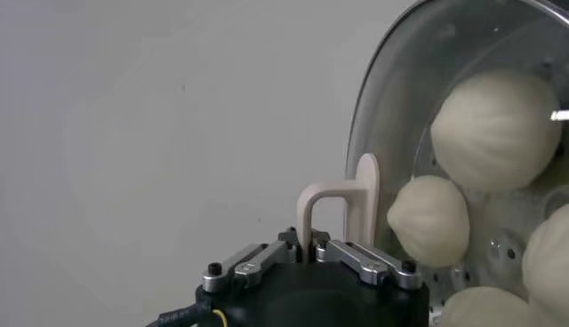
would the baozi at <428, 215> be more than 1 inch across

Yes.

